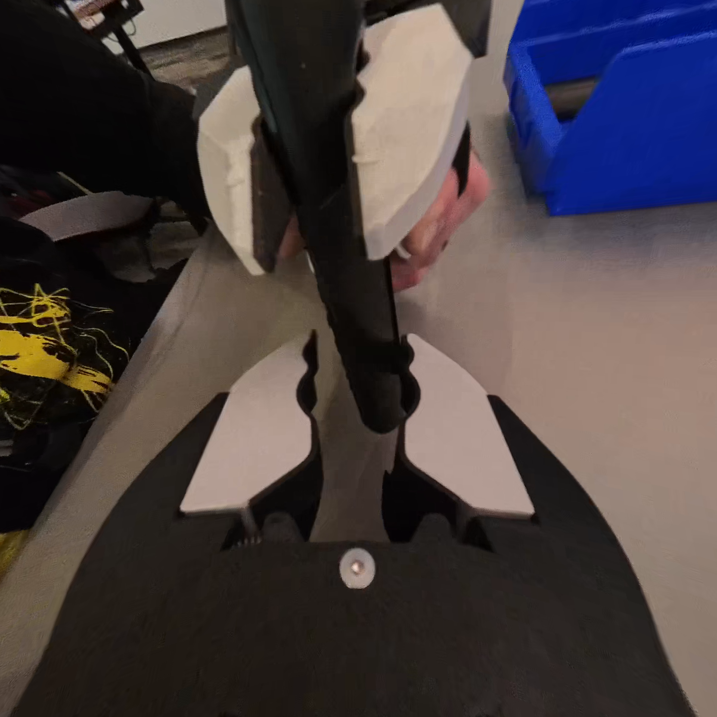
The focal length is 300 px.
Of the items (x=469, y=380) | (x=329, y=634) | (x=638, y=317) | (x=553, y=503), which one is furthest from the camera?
(x=638, y=317)

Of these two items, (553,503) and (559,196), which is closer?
(553,503)

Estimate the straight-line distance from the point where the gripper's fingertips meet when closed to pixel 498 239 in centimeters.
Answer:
17.3

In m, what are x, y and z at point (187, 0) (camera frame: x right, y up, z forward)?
(-2.027, 4.233, 3.561)

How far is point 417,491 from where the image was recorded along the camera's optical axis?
0.229 feet

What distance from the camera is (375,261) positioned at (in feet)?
0.29

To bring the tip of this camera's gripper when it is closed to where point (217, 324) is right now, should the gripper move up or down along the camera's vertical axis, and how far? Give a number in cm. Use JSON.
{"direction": "up", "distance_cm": 2.0}

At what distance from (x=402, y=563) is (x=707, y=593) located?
0.547ft

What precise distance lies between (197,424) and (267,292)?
19.9cm

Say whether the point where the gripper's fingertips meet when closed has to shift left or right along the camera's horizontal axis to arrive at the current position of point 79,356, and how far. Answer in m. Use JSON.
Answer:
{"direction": "left", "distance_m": 0.197}

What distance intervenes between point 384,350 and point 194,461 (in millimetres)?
69

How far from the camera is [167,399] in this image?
22.4cm

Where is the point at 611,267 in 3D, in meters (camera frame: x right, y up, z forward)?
(0.176, 0.063, 0.209)

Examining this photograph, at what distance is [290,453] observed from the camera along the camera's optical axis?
0.07 meters

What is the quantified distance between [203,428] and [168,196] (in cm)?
34.2

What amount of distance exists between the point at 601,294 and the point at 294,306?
8.64 inches

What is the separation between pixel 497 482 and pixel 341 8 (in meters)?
0.10

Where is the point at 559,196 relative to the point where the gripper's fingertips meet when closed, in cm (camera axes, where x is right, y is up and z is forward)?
(15.0, 11.3, 8.1)

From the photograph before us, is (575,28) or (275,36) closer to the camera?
(275,36)

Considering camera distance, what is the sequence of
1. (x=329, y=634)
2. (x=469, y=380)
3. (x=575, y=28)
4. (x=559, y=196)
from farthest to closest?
1. (x=575, y=28)
2. (x=559, y=196)
3. (x=469, y=380)
4. (x=329, y=634)

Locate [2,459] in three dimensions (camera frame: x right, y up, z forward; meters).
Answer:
(-0.203, -0.057, 0.171)

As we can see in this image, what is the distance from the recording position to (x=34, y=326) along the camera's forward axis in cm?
19.5

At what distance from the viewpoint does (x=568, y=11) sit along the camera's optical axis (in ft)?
0.89

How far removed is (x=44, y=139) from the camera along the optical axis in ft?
0.80

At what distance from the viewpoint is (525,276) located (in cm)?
22.0

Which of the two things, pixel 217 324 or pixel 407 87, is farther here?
pixel 217 324

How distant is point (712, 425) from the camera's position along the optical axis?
0.15 metres
